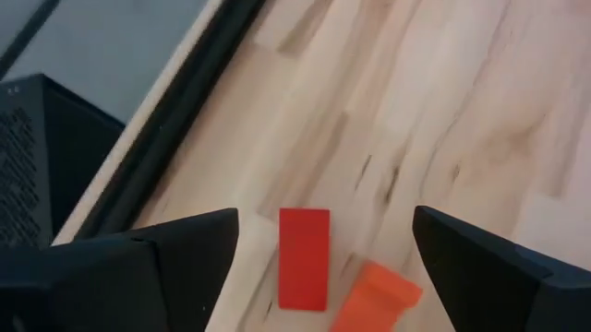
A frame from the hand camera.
the red block at (x=305, y=222) end-to-end length:
2.4in
the red block at (x=305, y=222) width estimate:
1.1in
depth reading for the red block at (x=305, y=222):
6.7in
